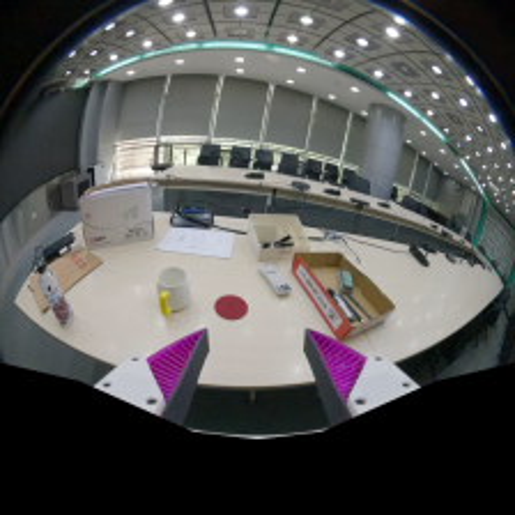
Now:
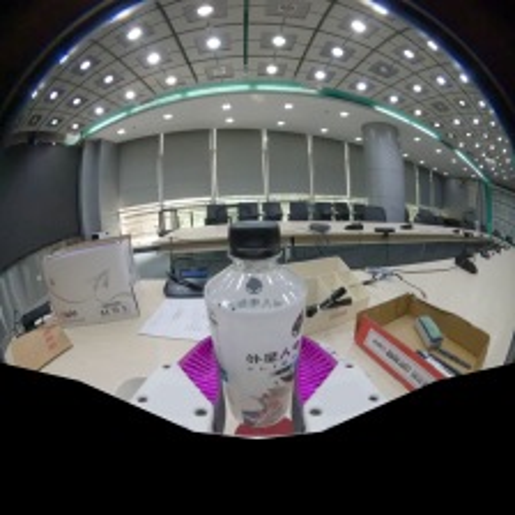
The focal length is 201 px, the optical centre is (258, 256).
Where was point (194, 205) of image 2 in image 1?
[189, 143]
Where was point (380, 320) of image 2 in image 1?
[311, 263]
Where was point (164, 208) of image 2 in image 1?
[160, 143]
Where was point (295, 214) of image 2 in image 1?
[284, 166]
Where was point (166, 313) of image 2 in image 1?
[173, 237]
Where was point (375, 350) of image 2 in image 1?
[301, 278]
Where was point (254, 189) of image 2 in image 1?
[250, 135]
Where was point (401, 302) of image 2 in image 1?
[331, 256]
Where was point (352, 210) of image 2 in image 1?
[342, 173]
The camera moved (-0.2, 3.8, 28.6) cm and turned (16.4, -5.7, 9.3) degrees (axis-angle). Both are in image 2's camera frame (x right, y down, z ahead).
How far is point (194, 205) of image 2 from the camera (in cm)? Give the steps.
Match in image 1: (189, 143)
Lens distortion: too large to triangulate
Depth by eye: about 484.8 cm
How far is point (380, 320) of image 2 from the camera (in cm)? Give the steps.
Match in image 1: (311, 263)
Lens distortion: too large to triangulate
Depth by eye: about 40.6 cm
